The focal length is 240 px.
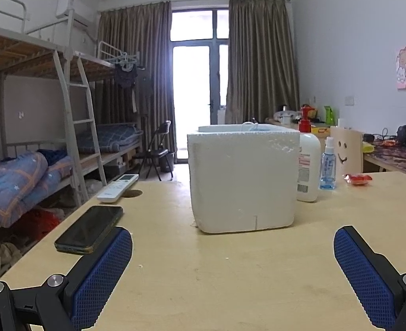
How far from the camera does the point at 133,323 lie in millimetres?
204

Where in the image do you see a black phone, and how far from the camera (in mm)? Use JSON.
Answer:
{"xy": [90, 230], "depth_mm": 375}

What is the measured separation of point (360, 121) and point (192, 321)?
2159 millimetres

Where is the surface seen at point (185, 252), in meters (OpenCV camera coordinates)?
(-0.027, 0.125, 0.337)

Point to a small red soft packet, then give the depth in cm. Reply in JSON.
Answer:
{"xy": [358, 179], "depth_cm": 53.4}

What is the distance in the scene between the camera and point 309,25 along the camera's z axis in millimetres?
2689

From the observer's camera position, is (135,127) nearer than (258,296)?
No

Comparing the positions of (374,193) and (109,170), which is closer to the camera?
(374,193)

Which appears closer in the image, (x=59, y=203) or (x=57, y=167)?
(x=57, y=167)

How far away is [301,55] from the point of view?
3.150 metres

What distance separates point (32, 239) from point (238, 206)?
173.9 centimetres

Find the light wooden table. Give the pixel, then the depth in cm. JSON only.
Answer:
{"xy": [230, 296], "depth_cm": 24.2}

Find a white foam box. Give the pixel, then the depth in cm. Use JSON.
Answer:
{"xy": [244, 178], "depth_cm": 35.9}

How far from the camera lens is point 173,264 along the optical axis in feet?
1.014

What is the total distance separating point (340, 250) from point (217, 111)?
390.3 centimetres

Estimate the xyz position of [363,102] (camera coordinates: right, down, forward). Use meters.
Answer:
(1.360, -0.539, 1.698)

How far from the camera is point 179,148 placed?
4056mm

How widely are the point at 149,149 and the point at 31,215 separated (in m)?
2.044

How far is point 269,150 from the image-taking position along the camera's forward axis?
0.346 metres

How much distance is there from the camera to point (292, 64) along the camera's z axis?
134.82 inches

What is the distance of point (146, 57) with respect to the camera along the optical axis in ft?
11.698

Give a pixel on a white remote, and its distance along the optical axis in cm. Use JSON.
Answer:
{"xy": [117, 187], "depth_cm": 57.6}
